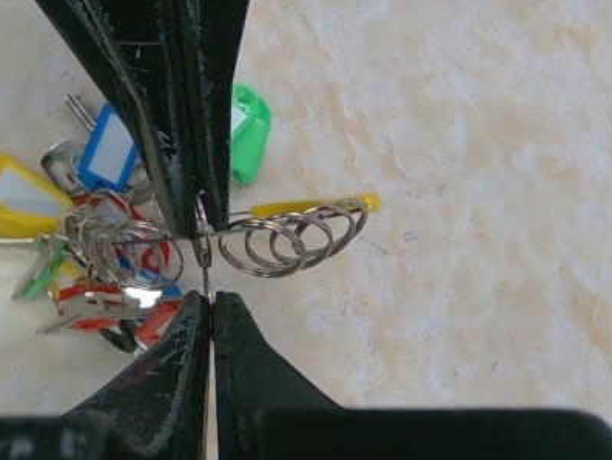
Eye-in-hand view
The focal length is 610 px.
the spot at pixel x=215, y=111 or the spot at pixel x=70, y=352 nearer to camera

The spot at pixel x=215, y=111

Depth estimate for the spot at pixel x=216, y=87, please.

119mm

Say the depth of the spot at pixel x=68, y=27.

137mm

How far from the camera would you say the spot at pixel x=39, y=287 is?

239mm

